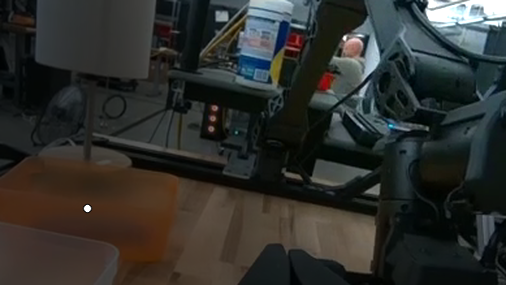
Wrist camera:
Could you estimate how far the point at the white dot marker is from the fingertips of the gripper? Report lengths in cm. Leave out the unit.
35.1
